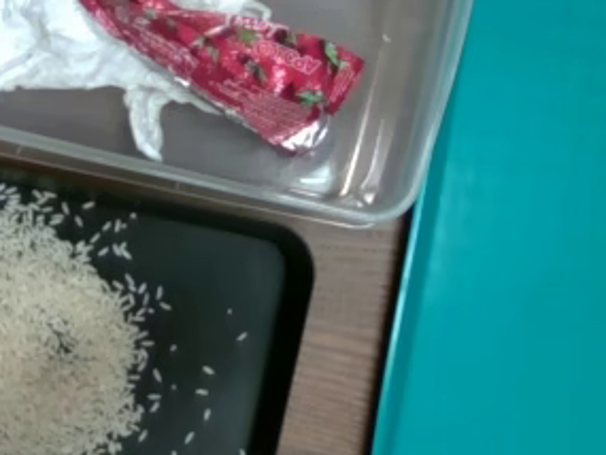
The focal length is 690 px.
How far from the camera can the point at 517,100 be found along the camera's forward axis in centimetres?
39.4

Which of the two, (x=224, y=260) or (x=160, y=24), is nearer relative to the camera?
(x=160, y=24)

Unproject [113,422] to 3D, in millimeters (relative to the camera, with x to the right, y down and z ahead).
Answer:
(-101, 104, 365)

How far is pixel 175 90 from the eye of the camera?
1.115ft

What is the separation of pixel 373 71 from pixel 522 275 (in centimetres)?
14.2

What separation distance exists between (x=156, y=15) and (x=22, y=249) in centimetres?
14.1

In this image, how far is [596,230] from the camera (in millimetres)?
400

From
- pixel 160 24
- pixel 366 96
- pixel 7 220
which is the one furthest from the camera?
pixel 366 96

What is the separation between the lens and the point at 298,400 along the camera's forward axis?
381 millimetres

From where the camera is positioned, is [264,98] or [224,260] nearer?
[264,98]

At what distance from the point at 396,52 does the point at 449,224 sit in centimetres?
10.0

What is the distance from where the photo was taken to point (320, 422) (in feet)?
1.254

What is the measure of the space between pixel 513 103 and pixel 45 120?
25.7cm

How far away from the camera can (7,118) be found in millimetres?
356

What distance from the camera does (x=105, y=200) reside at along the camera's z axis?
1.194ft

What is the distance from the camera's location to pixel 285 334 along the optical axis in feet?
1.226

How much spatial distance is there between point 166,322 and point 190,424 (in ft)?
0.186

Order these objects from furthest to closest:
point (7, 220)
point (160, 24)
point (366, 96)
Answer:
point (366, 96) → point (7, 220) → point (160, 24)

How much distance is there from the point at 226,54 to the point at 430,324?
183 mm

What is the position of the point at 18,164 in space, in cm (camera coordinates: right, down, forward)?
(-15.0, -3.3, 35.9)

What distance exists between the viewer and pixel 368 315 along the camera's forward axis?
1.267ft

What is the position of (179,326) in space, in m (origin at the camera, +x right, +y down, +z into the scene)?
(-0.067, 0.053, 0.370)

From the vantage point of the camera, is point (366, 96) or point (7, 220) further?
point (366, 96)
